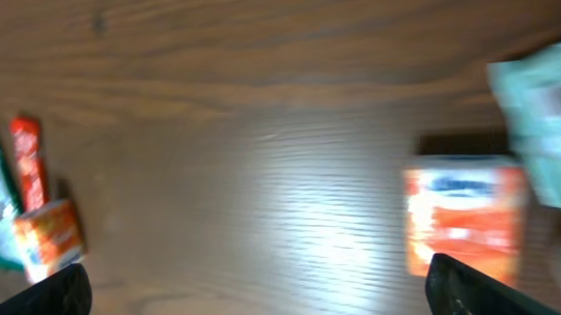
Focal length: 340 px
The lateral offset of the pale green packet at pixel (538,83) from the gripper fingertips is 13.9 cm right.
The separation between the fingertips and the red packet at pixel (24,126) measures 34.8 cm.
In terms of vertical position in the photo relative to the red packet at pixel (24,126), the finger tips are further down.
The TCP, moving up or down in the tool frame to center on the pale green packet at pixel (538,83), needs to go 4.0 cm up.
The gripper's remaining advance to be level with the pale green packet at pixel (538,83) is 9.3 cm.
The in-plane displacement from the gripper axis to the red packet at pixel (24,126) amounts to 23.5 cm left and 3.5 cm down.
